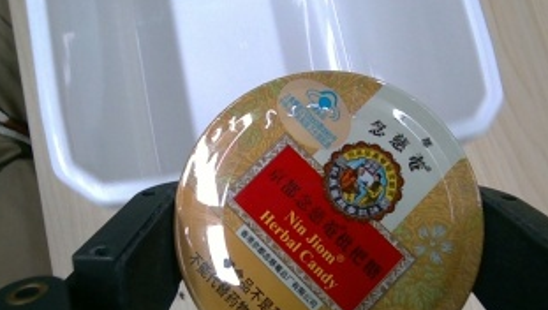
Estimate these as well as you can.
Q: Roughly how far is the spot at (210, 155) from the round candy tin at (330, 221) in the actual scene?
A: approximately 1.1 in
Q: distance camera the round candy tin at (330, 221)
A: approximately 3.1 in
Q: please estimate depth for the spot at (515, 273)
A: approximately 3.0 in
